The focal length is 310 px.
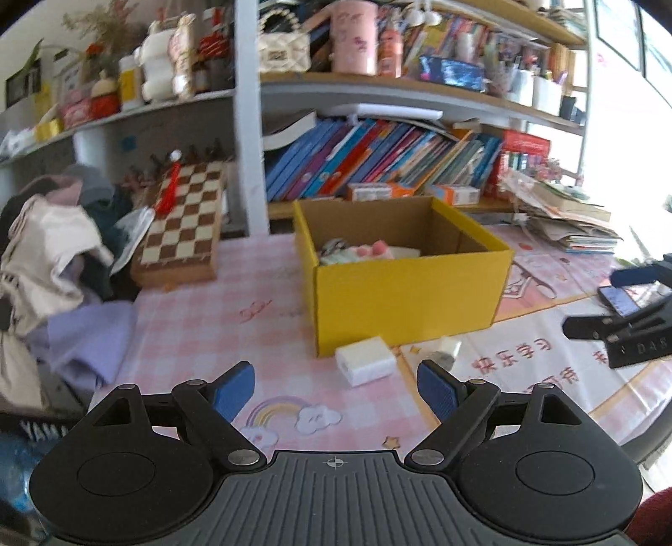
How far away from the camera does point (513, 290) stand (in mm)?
469

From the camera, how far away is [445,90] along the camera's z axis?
0.559 meters

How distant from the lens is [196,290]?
458 mm

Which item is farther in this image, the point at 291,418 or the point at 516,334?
the point at 516,334

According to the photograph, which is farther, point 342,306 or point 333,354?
point 333,354

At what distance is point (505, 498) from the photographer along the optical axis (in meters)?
0.043

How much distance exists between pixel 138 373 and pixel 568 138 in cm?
120.9

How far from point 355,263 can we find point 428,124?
57.5cm

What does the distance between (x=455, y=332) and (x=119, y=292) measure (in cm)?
49.3

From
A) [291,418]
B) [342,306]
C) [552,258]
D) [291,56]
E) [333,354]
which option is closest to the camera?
[291,418]

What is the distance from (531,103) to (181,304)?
35.18 inches

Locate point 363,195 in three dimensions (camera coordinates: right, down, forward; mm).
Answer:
(59, -205, 664)

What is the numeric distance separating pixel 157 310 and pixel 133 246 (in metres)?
0.134

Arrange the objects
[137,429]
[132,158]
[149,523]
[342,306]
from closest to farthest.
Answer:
1. [149,523]
2. [137,429]
3. [342,306]
4. [132,158]

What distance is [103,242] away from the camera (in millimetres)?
395

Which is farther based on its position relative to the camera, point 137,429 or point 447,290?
point 447,290

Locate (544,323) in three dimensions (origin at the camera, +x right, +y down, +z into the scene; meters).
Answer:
(0.312, 0.051, 0.395)

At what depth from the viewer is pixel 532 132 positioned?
2.833ft

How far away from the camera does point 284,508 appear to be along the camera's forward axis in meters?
0.046

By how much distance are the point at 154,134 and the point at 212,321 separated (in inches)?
26.09

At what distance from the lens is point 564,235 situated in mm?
589

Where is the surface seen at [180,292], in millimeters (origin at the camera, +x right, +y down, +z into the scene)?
(-246, 5, 452)

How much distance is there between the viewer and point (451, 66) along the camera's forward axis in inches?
20.96
